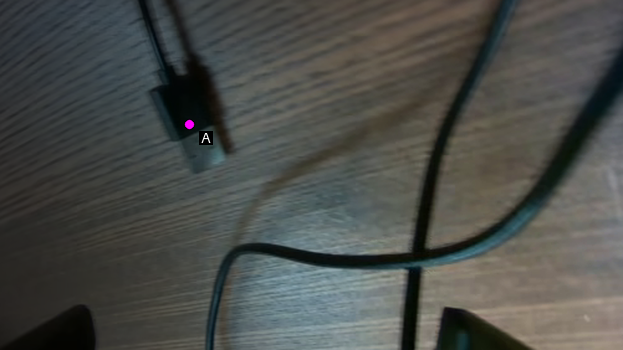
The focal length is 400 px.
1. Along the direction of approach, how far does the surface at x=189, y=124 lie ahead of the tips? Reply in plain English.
For the fingertips to be even with the surface at x=189, y=124, the arm must advance 4.2 cm.
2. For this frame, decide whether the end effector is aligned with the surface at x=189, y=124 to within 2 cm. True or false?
False
